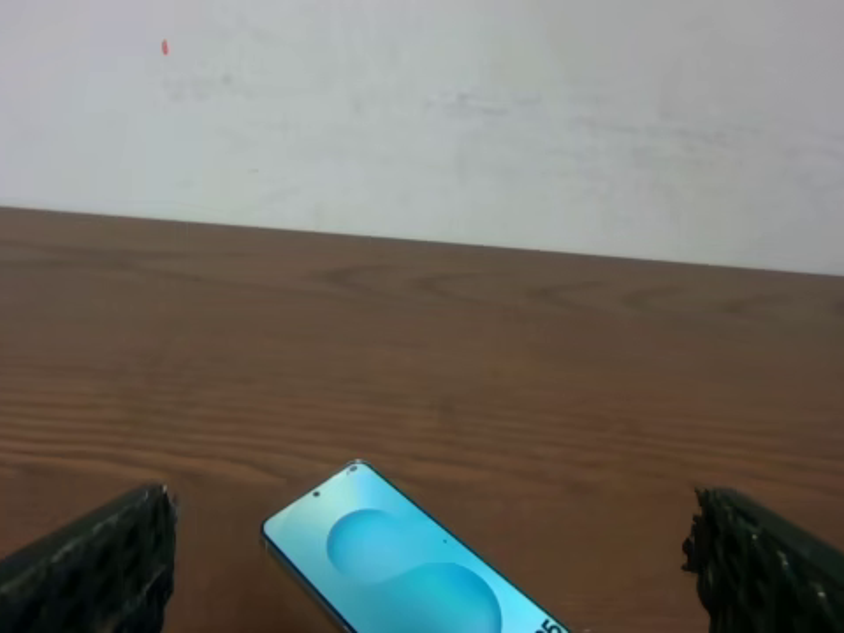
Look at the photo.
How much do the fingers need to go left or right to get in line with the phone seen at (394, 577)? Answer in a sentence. The side offset from the fingertips to the phone seen at (394, 577) works out to 0.017 m left.
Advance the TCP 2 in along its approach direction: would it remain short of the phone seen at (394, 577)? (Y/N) Y
